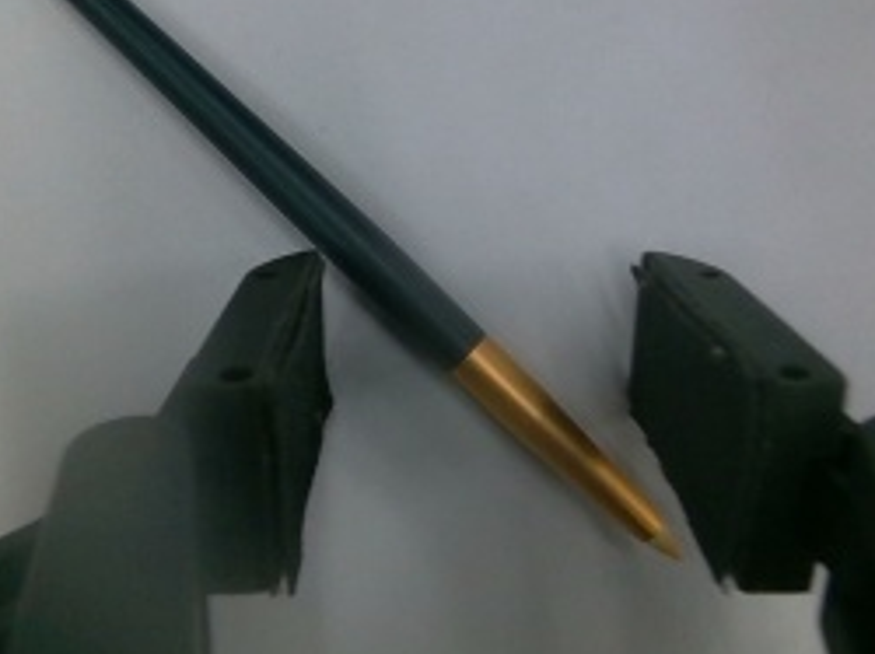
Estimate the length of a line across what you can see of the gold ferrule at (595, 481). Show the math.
Real span ≈ 3.9 cm
Endpoints: (468, 354), (668, 554)
Span in pixels = √((668 - 468)² + (554 - 354)²) = 283 px
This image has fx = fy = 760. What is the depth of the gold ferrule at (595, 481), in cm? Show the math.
Distance = focal length × real span / span in pixels = 760 × 3.9 / 283 = 10.5 cm
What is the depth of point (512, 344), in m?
0.109
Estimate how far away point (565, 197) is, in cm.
11.0
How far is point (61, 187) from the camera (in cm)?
11.1
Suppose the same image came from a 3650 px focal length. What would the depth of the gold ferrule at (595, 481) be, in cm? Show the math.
Distance = focal length × real span / span in pixels = 3650 × 3.9 / 283 = 50.3 cm
